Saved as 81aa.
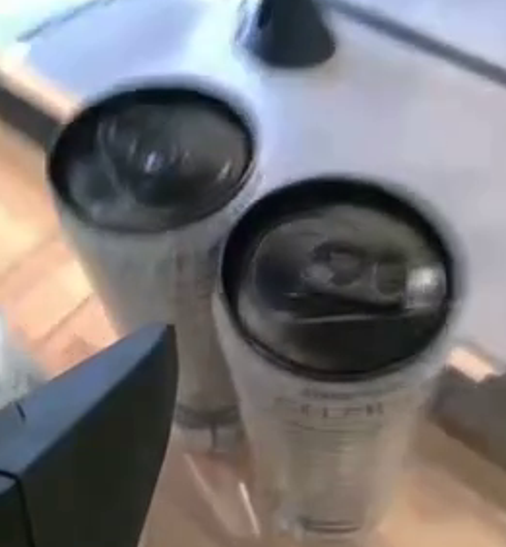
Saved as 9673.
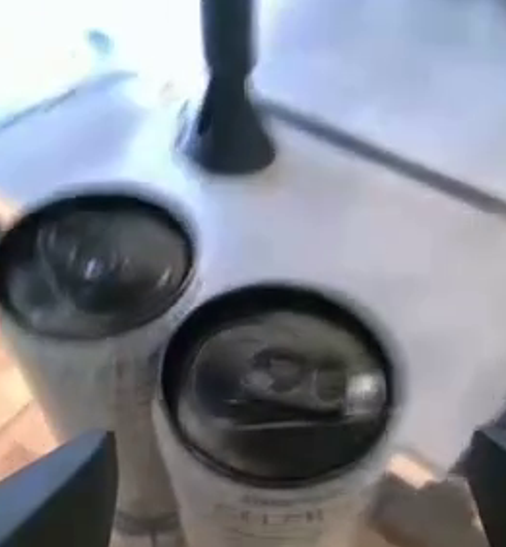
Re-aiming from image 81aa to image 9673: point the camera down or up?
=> up
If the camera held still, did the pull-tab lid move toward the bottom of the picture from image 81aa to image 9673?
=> yes
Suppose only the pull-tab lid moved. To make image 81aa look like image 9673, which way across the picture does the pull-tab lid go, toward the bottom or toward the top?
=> toward the bottom
